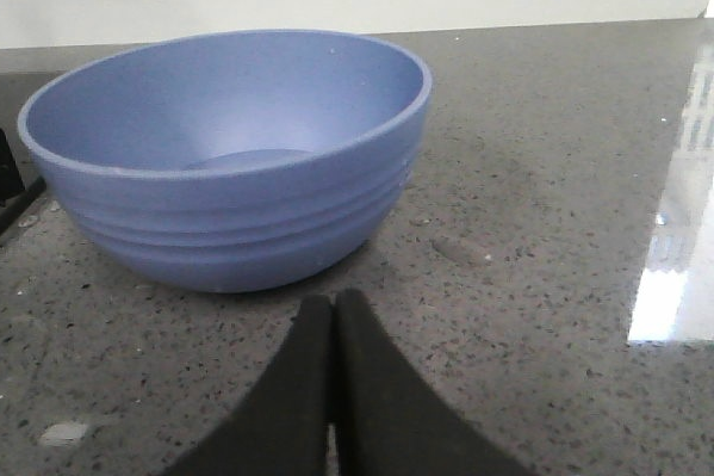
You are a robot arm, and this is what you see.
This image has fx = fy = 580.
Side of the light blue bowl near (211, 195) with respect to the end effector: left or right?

left

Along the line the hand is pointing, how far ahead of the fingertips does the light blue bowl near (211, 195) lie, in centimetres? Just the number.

5.0

